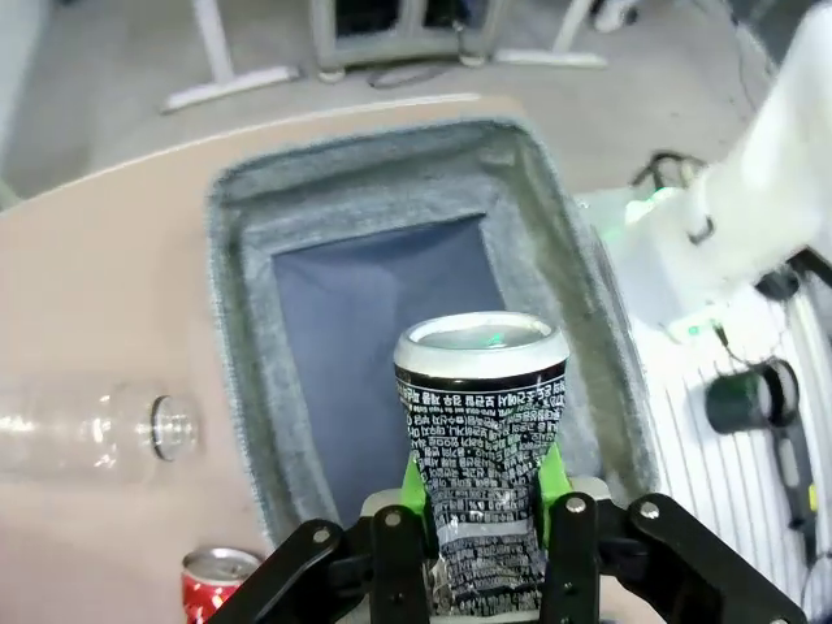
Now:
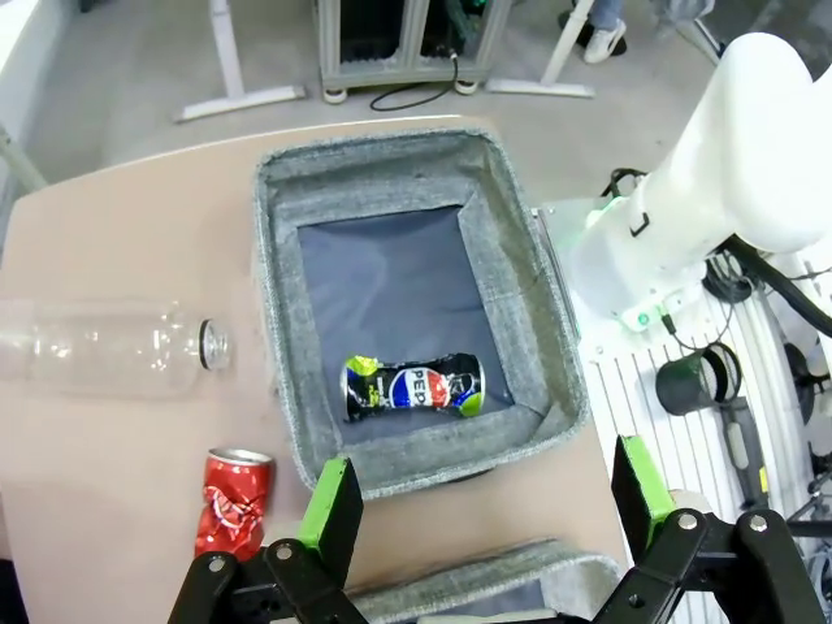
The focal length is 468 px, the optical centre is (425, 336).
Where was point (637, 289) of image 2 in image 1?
[691, 299]
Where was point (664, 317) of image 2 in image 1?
[718, 330]
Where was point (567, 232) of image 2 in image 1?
[603, 229]
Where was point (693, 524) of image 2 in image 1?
on the gripper
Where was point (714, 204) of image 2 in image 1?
[796, 211]
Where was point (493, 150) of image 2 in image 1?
[529, 144]
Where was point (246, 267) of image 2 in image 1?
[212, 310]
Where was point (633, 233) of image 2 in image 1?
[693, 239]
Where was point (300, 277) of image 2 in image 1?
[279, 325]
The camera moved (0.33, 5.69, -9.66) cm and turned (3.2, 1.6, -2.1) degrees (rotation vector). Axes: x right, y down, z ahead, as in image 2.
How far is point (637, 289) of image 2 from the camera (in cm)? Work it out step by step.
Match in image 1: (691, 299)
Lens distortion: too large to triangulate
Depth by eye ≈ 53.5 cm
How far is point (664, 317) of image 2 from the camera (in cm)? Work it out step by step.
Match in image 1: (718, 330)
Lens distortion: too large to triangulate
Depth by eye ≈ 58.8 cm
